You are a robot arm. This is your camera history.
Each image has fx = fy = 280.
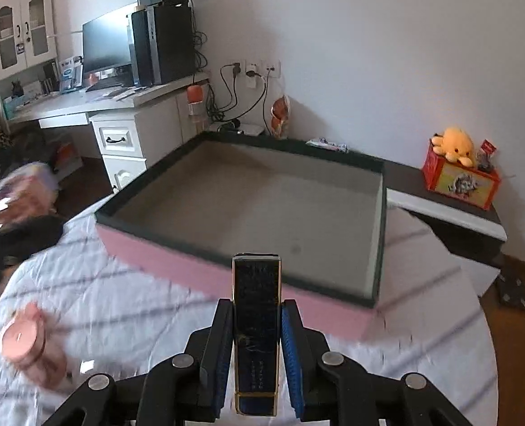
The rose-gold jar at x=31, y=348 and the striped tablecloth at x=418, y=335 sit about 319mm from each other.
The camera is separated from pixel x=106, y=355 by 184mm.
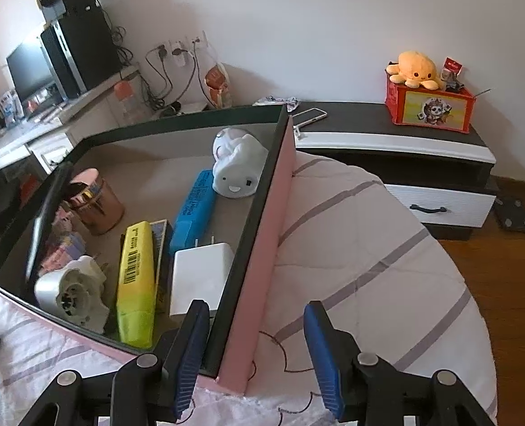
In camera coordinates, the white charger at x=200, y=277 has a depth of 162mm.
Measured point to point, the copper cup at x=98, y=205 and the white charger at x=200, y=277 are 141mm apart.
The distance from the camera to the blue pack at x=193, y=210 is 219mm.
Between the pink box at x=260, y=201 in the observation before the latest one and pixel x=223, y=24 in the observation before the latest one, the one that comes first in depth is the pink box at x=260, y=201 in the observation before the latest one.
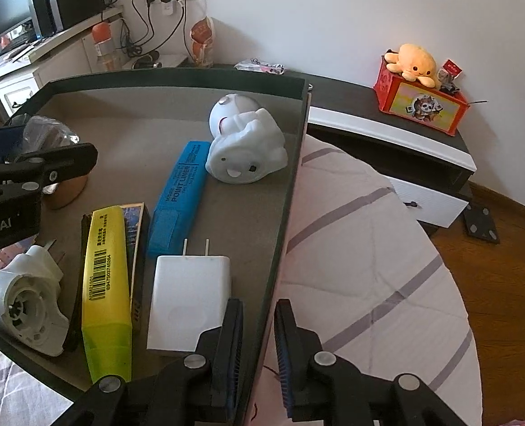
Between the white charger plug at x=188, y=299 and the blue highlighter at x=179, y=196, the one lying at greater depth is the blue highlighter.
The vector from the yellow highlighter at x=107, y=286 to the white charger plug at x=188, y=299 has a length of 40mm.
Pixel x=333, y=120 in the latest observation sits 808mm from the camera.
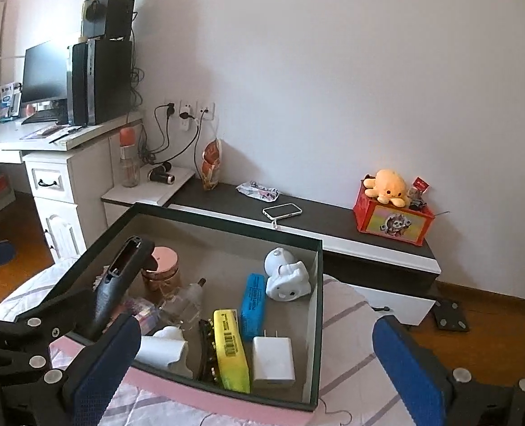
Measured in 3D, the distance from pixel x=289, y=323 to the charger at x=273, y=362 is 72mm.
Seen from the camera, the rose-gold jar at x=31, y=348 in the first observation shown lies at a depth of 133mm.
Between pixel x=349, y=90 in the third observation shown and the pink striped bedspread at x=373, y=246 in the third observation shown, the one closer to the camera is the pink striped bedspread at x=373, y=246 in the third observation shown.
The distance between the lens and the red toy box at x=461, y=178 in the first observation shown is 895mm.
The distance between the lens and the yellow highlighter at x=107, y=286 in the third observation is 113mm.
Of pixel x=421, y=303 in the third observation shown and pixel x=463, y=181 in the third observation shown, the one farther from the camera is pixel x=463, y=181 in the third observation shown.
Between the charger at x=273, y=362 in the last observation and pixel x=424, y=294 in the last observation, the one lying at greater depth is pixel x=424, y=294 in the last observation.
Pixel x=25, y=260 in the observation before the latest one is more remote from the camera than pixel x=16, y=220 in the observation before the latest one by 45mm.
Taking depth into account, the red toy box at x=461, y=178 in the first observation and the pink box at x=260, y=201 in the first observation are 968mm apart.
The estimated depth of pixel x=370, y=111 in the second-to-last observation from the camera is 872mm.
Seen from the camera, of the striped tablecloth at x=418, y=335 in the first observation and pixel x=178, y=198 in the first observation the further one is pixel x=178, y=198 in the first observation.
